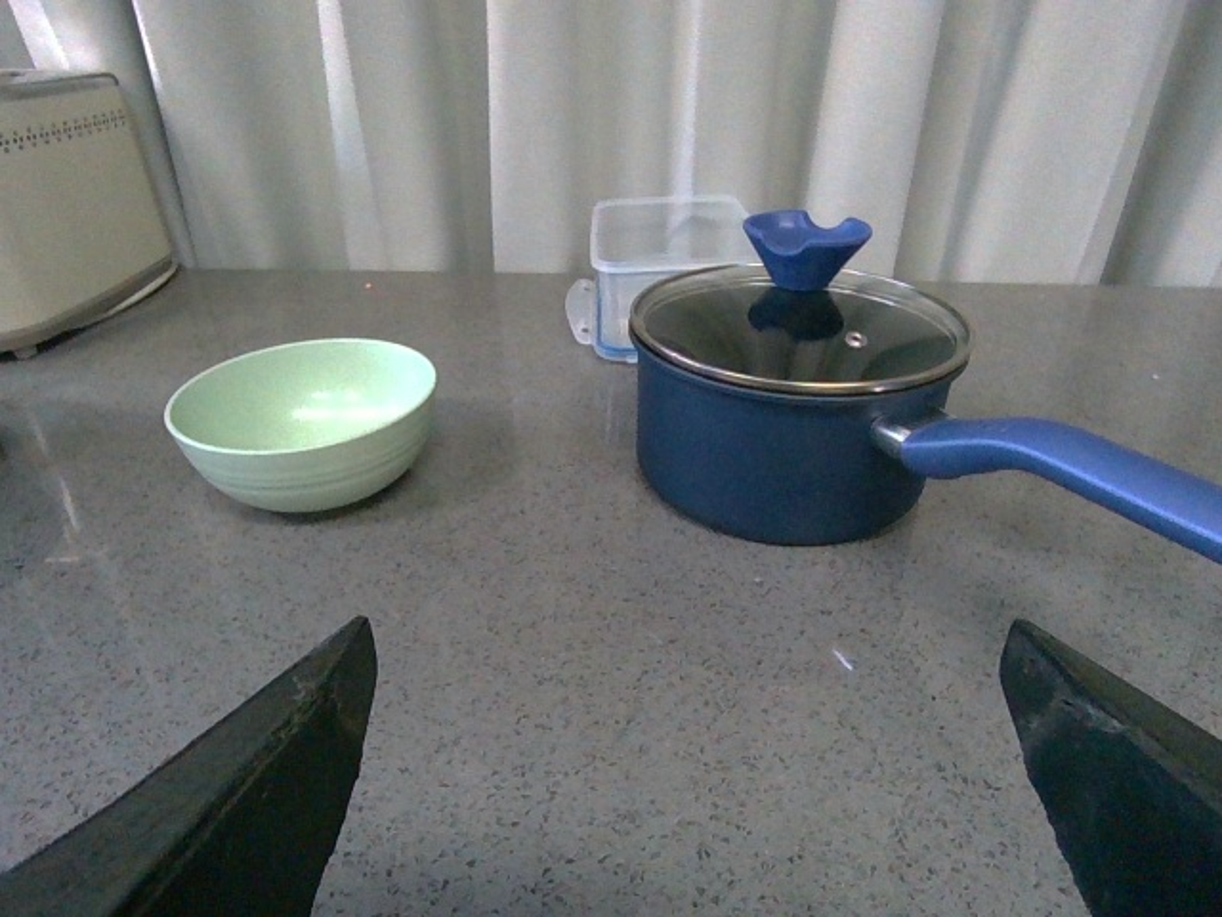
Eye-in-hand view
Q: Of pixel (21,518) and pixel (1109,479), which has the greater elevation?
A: pixel (1109,479)
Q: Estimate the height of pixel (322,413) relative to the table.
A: 2.0 centimeters
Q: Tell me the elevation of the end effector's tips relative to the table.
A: 15.7 centimeters
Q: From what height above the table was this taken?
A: 22.8 centimeters
